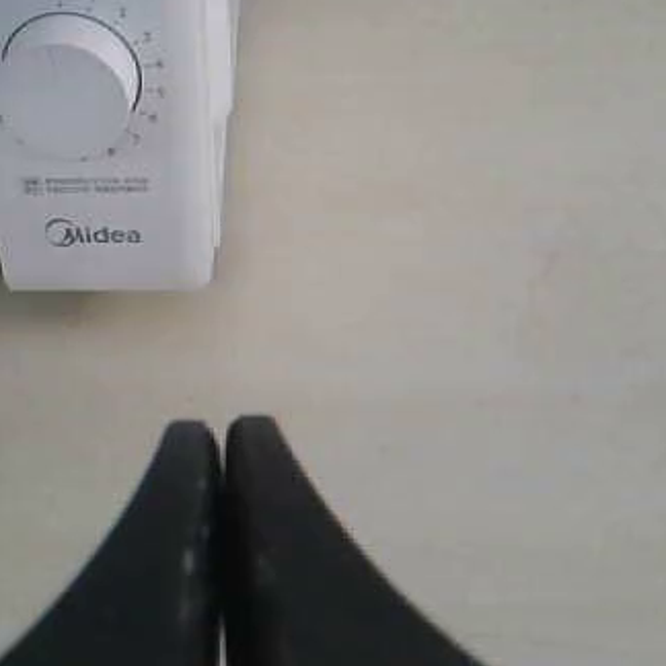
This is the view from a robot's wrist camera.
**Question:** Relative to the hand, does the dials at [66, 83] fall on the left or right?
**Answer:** left

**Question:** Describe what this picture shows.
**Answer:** A black two-fingered gripper is in front of a pale surface, with part of a white Midea unit with a numbered round knob at the upper left.

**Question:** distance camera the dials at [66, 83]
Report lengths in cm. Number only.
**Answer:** 32.7

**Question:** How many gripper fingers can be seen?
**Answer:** There are two gripper fingers in view.

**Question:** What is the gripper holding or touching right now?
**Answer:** Nothing, its fingers are empty.

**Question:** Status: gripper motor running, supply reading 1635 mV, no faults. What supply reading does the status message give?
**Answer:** 1635 mV

